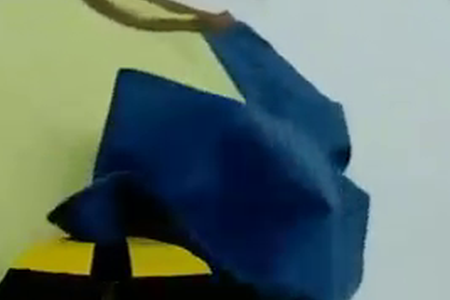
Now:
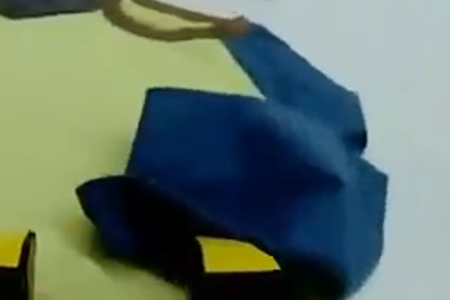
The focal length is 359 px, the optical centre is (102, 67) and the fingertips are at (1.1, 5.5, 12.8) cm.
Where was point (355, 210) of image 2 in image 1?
[338, 234]
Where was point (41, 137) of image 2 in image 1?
out of view
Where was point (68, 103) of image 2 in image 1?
[31, 87]
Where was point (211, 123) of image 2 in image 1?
[189, 122]
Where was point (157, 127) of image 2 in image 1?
[129, 114]
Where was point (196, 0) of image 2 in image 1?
out of view
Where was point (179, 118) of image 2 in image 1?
[154, 108]
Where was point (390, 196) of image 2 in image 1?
[371, 219]
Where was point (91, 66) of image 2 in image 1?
[61, 49]
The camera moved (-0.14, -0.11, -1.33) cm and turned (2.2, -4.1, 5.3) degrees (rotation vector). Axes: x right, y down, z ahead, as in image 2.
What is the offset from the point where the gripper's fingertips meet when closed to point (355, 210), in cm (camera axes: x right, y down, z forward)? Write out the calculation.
Same point in image 1: (338, 234)
Lens distortion: too large to triangulate
Estimated depth ~ 11.0 cm
Right of the camera ~ 10.3 cm
Down from the camera ~ 5.8 cm
From the fingertips = (right, down, depth) - fingertips = (10.3, 5.8, 11.0) - (1.1, 5.5, 12.8) = (9.2, 0.3, -1.8) cm
Between the fingers? no
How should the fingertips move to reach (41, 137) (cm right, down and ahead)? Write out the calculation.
Same point in image 1: out of view, so can't triangulate
Estimated depth ~ 17.4 cm
Right of the camera = (x - centre x) * depth / focal length = (41 - 102) * 17.4 / 359 = -3.0 cm
Down from the camera = (y - centre y) * depth / focal length = (137 - 67) * 17.4 / 359 = 3.4 cm
From the fingertips = (right, down, depth) - fingertips = (-3.0, 3.4, 17.4) - (1.1, 5.5, 12.8) = (-4.1, -2.1, 4.6) cm
Between the fingers? no
